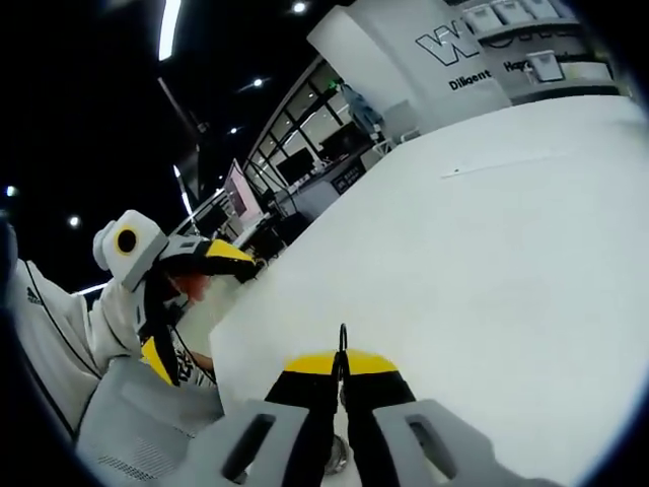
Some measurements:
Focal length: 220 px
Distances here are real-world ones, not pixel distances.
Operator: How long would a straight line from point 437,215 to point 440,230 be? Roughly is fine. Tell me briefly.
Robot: Approximately 43 mm.
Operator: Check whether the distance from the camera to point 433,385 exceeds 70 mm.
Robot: yes
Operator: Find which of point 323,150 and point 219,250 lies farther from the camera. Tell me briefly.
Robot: Point 323,150 is further.
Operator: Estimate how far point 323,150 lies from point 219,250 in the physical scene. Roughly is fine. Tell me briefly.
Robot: About 3083 mm, straight-line.
